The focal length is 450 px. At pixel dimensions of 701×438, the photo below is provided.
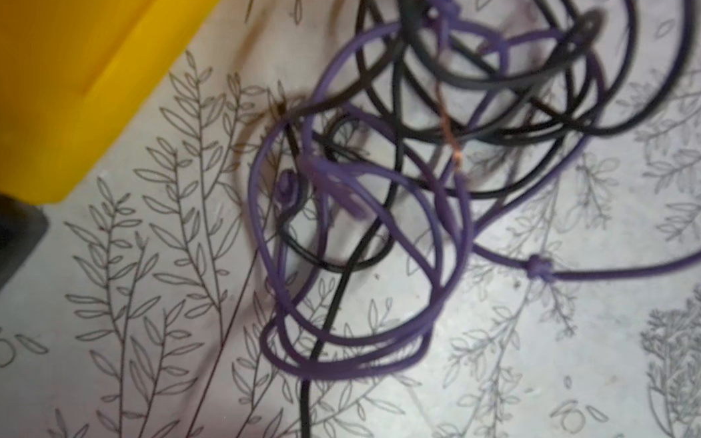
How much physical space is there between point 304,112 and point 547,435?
0.09m

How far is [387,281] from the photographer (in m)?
0.10

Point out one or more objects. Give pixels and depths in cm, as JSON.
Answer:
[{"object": "floral-printed desk", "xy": [682, 431], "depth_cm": 12.2}]

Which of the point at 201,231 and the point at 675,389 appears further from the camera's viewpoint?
the point at 675,389

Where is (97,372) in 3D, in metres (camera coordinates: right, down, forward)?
(-0.052, 0.030, 0.087)

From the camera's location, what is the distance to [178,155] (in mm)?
87

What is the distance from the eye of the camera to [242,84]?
0.290 ft

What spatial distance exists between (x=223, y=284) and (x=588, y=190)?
85 millimetres

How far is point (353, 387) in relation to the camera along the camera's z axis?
0.328 feet

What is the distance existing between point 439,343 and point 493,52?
0.06 meters

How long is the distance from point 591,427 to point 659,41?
86 mm

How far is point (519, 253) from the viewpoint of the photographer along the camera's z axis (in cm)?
10.7

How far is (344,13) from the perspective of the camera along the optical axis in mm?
92

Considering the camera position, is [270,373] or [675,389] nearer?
[270,373]

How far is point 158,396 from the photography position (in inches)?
3.55

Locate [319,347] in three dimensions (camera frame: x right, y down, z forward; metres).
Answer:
(-0.007, 0.026, 0.096)

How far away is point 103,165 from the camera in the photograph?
8.3 cm

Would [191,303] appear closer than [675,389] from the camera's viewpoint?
Yes
